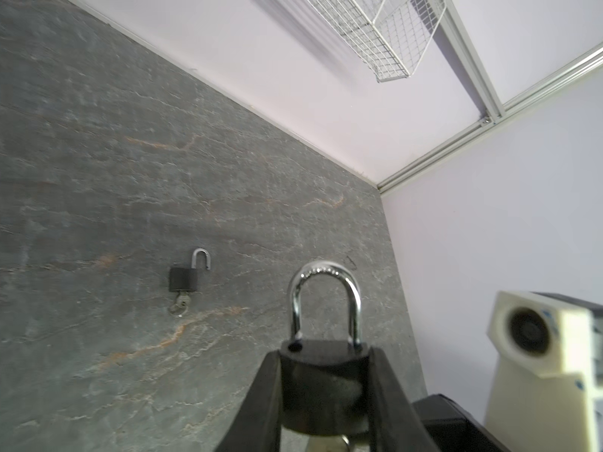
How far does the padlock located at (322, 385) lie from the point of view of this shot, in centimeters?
approx. 8.1 centimeters
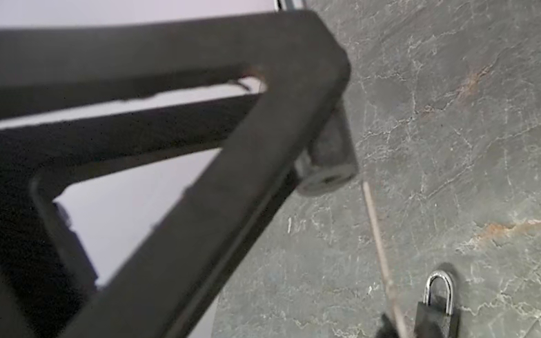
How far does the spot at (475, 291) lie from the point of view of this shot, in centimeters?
approx. 28.3 centimeters
